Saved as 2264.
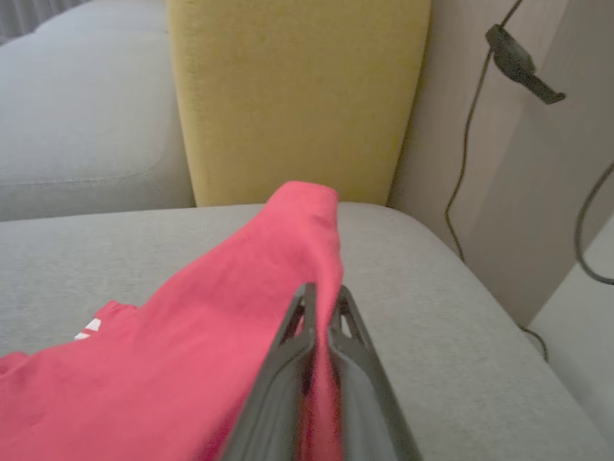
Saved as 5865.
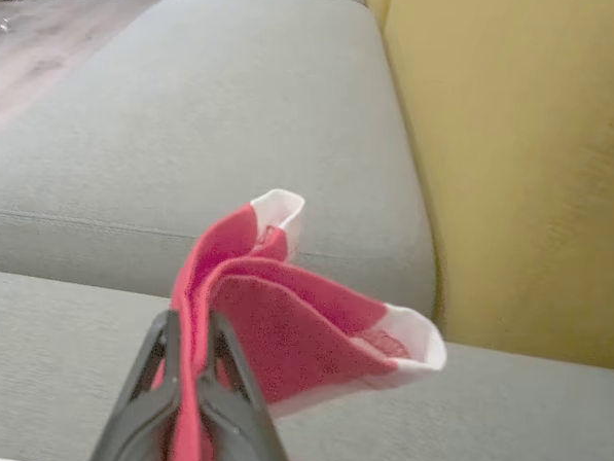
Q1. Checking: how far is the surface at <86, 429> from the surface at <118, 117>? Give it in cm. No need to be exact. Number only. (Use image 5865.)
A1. 48

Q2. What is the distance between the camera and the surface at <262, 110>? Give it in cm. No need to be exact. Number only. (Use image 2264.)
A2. 44

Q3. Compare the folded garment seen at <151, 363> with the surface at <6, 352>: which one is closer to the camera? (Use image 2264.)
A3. folded garment seen at <151, 363>

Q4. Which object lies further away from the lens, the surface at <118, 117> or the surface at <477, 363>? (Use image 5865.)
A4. surface at <118, 117>

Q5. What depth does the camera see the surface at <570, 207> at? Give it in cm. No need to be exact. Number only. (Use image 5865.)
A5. 42

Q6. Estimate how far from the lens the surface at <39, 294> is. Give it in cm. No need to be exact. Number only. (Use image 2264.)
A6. 25

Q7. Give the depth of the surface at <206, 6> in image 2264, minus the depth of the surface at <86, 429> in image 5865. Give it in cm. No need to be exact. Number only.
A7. 12

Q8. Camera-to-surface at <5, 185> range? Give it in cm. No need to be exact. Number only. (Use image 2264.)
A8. 47

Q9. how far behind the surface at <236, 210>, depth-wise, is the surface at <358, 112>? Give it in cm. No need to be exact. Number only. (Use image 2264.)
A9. 8

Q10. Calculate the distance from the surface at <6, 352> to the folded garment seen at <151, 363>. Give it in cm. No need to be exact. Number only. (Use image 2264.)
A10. 12

